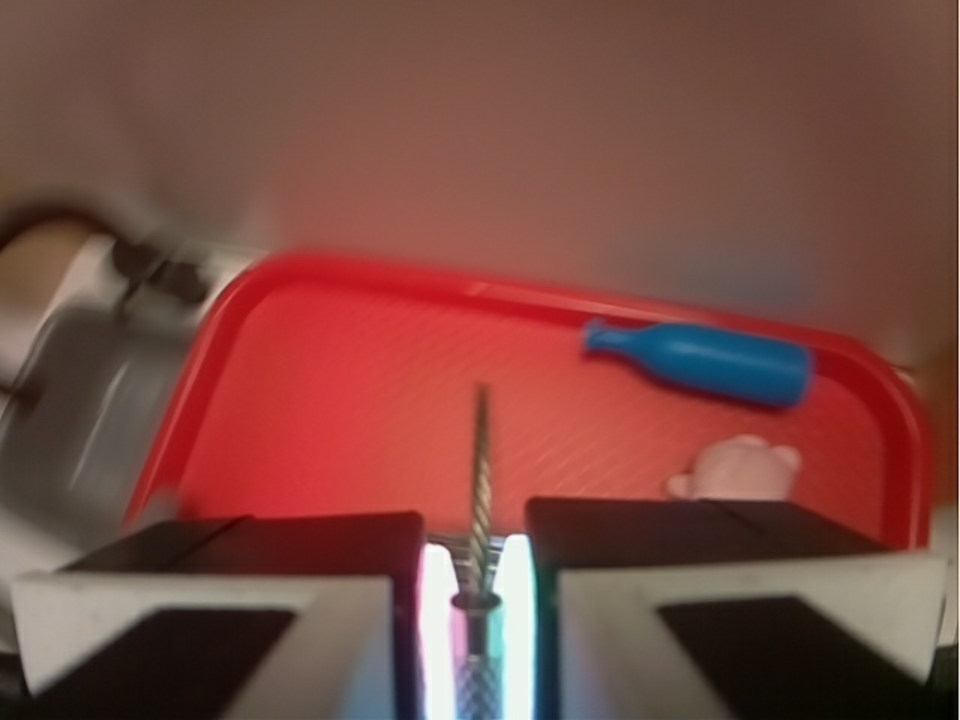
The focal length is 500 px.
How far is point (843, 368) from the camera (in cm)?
25.1
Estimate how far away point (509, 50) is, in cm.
18.9
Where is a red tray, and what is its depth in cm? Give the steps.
Position in the image: (374, 375)
Edges: (180, 385), (923, 417)
Span in pixels = sqrt((923 - 180)**2 + (417 - 385)**2) = 744 px
Actual span ~ 41.9 cm
Depth = focal length * actual span / span in pixels = 500 * 41.9 / 744 = 28.2 cm
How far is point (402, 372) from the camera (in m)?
0.293
